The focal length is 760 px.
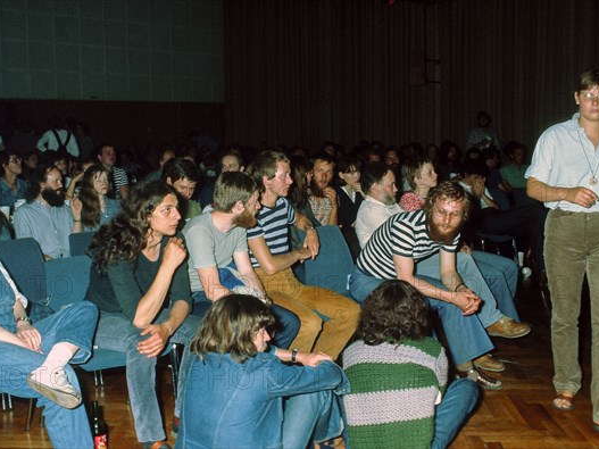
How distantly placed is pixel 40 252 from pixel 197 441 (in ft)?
5.86

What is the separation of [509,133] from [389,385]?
8.86 m

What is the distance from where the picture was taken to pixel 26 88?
37.5ft

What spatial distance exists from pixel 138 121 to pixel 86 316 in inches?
397

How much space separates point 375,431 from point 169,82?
11256 millimetres

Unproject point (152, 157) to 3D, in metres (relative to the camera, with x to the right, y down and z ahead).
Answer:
(-2.43, -1.11, 12.58)

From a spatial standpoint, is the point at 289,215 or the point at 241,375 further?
the point at 289,215

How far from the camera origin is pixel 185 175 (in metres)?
4.73

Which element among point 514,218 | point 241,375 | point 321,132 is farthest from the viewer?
point 321,132

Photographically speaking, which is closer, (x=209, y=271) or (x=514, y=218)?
(x=209, y=271)

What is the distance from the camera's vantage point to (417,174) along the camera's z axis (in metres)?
4.99

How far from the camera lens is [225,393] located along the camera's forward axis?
8.19ft

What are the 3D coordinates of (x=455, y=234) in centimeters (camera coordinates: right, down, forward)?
(78, 5, 379)

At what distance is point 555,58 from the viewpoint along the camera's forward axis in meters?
10.2

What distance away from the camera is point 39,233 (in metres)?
4.73

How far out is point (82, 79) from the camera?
12000 mm

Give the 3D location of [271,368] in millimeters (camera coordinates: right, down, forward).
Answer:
(-95, 482, 2537)

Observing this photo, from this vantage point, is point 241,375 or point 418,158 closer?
point 241,375

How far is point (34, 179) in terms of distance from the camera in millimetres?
4895

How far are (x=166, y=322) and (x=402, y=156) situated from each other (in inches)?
258

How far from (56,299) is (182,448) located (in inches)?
56.2

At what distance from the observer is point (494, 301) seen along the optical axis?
432cm

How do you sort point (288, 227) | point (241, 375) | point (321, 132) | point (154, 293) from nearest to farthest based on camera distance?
point (241, 375)
point (154, 293)
point (288, 227)
point (321, 132)
